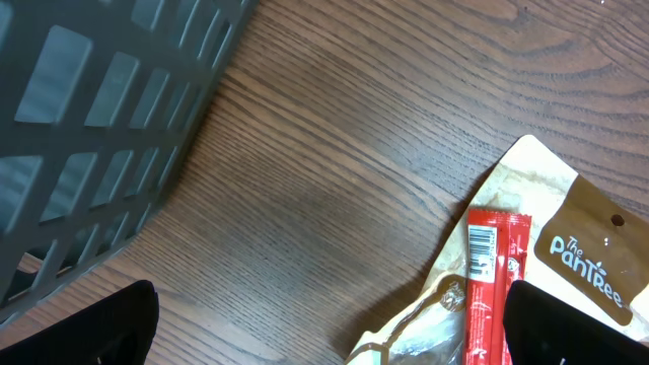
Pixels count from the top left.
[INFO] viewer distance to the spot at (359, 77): 22 cm.
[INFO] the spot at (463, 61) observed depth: 21 cm.
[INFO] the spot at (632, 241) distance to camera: 20 cm.
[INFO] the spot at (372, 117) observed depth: 22 cm.
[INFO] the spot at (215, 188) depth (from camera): 23 cm.
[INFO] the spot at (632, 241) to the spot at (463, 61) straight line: 15 cm.
